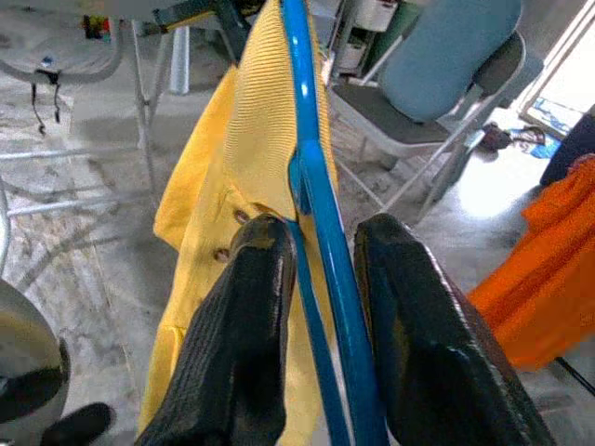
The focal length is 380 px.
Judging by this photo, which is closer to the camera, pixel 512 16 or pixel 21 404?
pixel 21 404

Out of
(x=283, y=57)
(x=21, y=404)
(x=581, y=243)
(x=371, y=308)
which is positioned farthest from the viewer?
(x=581, y=243)

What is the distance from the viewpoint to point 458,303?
0.062m

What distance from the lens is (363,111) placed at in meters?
1.112

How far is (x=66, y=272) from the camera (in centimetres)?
94.7

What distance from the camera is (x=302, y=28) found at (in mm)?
104

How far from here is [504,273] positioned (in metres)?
0.766

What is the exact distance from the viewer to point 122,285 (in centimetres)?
95.5

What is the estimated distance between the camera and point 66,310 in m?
0.886

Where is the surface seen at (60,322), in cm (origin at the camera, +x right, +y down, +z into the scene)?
(-54.7, 23.3, 86.5)

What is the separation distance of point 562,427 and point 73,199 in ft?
4.824

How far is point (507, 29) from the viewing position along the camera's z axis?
104.3cm

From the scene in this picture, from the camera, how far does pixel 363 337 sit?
0.238ft

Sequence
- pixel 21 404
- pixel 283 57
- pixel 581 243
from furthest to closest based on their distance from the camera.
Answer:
pixel 581 243, pixel 21 404, pixel 283 57

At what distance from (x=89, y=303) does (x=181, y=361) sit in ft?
3.249

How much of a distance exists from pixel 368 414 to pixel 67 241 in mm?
1135

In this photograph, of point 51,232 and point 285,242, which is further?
point 51,232

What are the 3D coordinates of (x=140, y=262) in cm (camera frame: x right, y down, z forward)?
(-42.3, 10.9, 101.1)

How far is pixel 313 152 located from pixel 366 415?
0.204ft

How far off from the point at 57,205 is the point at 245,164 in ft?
3.609

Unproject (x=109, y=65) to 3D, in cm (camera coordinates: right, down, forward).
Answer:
(-44.3, -36.9, 87.6)

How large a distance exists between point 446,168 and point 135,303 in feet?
3.450

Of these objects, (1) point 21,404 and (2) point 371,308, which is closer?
(2) point 371,308
